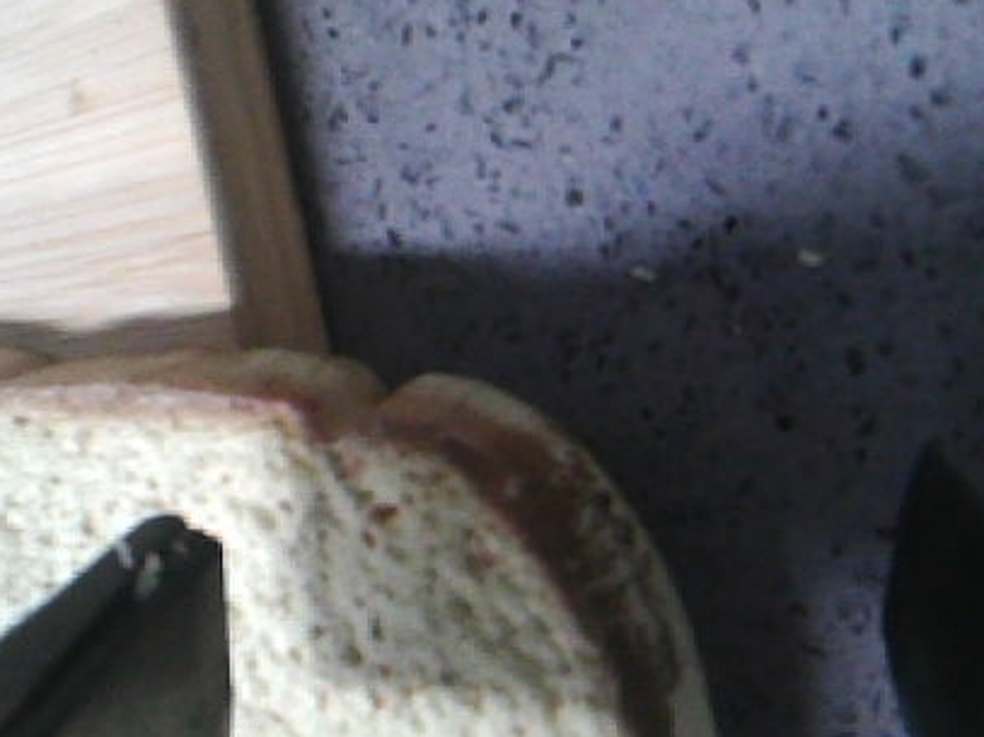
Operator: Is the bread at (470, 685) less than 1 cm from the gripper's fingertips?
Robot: No
